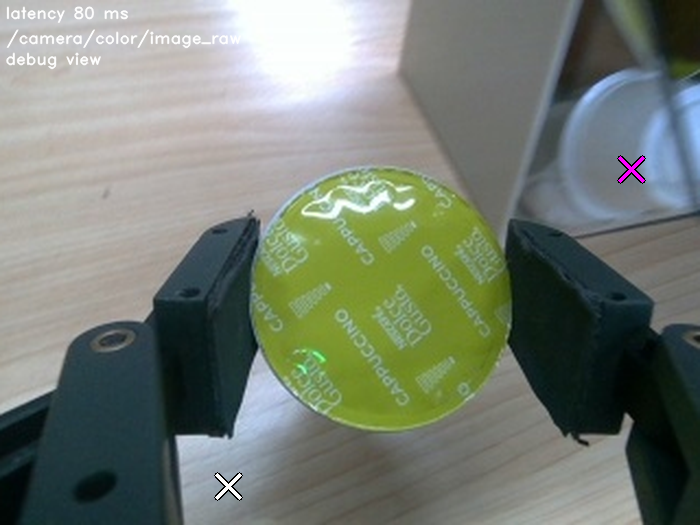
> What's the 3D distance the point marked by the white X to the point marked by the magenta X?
15.7 centimetres
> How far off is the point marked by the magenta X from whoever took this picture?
14.3 centimetres
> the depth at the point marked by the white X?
14.6 centimetres
